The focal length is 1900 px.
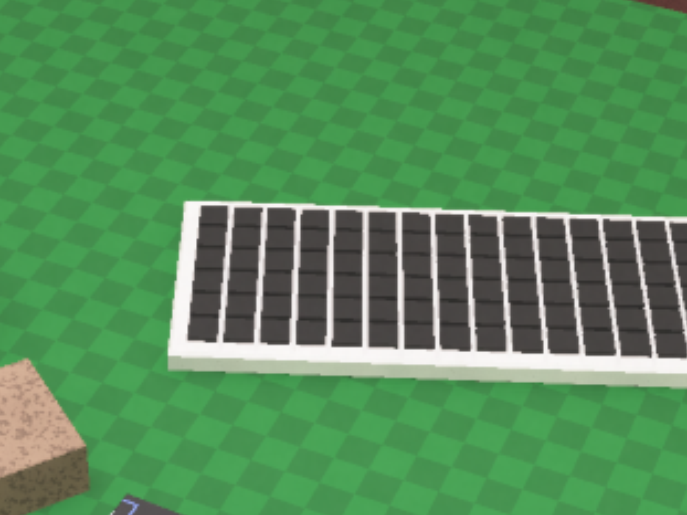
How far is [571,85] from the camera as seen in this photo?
3.969 ft

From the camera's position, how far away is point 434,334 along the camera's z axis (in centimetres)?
99.9

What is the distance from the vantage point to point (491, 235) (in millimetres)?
1067

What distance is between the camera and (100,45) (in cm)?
122.5

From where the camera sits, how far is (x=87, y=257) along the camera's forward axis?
3.488ft

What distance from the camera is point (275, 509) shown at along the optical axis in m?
0.923

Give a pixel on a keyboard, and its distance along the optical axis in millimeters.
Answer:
(451, 297), 1023 millimeters

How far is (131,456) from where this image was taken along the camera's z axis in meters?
0.946

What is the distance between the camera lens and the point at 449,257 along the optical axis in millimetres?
1049
